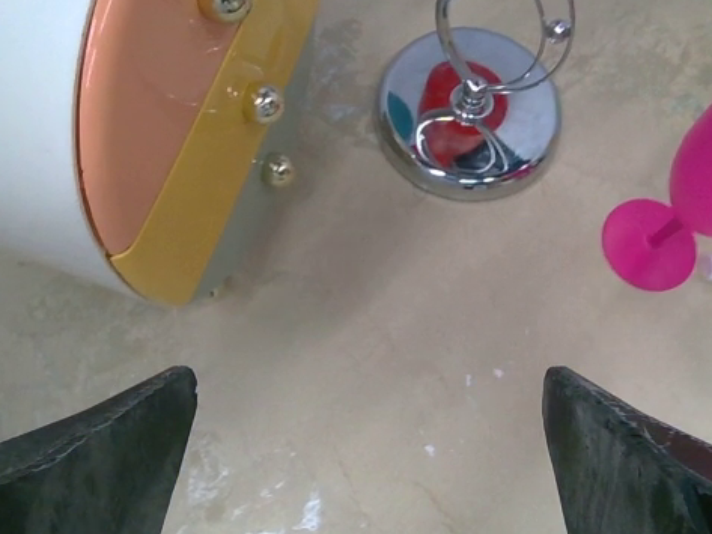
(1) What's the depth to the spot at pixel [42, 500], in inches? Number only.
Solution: 3.4
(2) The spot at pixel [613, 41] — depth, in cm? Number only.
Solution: 49.0
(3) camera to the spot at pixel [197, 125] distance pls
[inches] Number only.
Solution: 10.6
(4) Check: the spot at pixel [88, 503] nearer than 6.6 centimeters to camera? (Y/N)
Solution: N.
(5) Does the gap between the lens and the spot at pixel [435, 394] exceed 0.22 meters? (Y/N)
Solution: Y.
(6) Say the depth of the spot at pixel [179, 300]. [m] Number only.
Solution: 0.314
